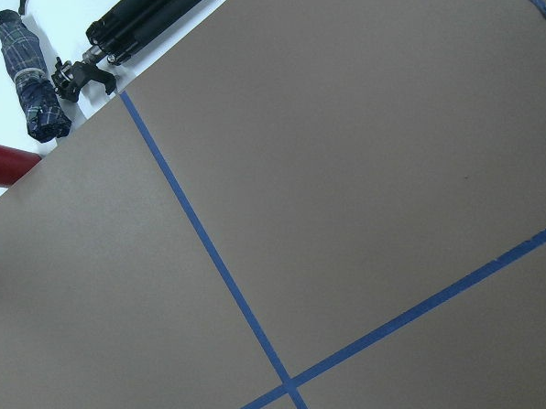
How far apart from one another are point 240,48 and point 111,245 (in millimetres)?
283

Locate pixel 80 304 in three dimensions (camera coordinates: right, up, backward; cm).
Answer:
(-24.2, -12.5, -53.0)

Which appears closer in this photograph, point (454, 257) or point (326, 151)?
point (454, 257)

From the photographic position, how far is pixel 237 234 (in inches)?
18.56

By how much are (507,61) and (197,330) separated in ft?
1.373

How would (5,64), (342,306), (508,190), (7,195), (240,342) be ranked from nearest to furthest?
(508,190) → (342,306) → (240,342) → (7,195) → (5,64)

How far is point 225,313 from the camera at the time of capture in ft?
1.539

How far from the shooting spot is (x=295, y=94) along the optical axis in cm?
46.3

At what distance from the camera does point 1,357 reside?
0.564 m

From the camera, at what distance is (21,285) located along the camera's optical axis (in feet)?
1.846

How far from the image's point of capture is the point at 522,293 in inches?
15.08

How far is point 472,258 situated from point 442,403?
13.7cm

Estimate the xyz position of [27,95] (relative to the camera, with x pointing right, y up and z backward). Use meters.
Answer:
(-0.378, 0.168, -0.652)

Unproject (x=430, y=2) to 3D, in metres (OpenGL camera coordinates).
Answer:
(0.156, 0.202, -0.427)

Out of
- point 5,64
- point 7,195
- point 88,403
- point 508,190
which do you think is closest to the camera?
point 508,190

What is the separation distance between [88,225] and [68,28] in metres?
0.369

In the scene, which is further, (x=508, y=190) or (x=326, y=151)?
(x=326, y=151)

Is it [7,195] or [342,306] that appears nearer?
[342,306]

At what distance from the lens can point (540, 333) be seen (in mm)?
376

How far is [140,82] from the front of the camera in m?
0.526

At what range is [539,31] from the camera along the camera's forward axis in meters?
0.395

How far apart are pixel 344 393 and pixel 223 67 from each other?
0.377 meters
